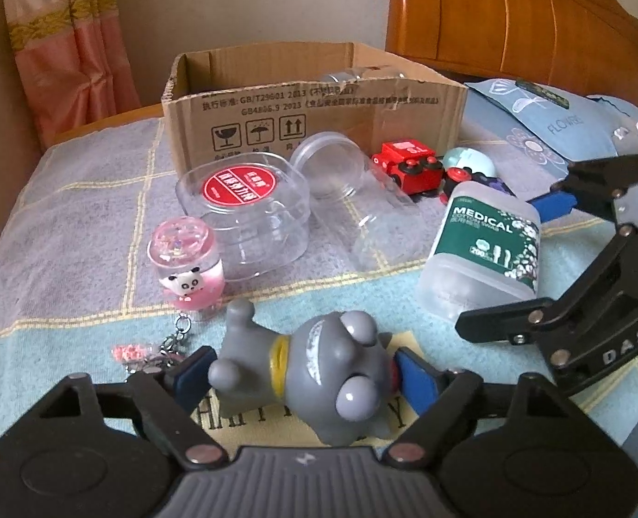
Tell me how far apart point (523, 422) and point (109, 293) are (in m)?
0.209

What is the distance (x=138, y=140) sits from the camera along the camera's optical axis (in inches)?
12.57

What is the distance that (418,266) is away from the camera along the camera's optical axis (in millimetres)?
208

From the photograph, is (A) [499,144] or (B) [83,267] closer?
(B) [83,267]

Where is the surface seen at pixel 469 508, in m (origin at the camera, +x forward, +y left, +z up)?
(0.041, -0.025, -0.040)

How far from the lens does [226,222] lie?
6.85 inches

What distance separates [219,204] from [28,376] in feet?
0.488

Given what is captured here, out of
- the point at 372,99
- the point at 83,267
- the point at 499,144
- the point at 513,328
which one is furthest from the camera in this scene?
the point at 499,144

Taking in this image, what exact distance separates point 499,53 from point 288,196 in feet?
3.361

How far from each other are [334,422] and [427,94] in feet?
0.837

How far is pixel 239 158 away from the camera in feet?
0.709

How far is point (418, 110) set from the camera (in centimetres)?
26.3

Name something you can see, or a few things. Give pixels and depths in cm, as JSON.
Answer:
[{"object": "red label", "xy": [240, 185], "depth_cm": 19.3}, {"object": "red toy train", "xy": [407, 166], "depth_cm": 24.3}, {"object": "blue packet", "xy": [555, 122], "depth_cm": 63.0}, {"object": "open cardboard box", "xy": [309, 103], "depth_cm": 23.0}, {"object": "wooden headboard", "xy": [518, 20], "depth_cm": 74.5}, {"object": "pink panda keychain jar", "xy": [187, 261], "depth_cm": 14.5}]

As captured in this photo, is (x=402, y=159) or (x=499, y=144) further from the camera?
(x=499, y=144)

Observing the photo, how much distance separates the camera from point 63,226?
216mm

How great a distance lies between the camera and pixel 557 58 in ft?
2.759

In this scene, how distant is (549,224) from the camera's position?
0.253 metres

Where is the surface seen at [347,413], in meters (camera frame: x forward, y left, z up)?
(0.107, -0.010, -0.051)
